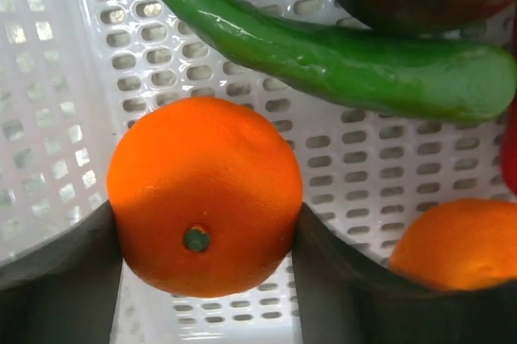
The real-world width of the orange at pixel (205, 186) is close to 6.3 centimetres.
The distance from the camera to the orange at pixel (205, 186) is 11.3 centimetres.
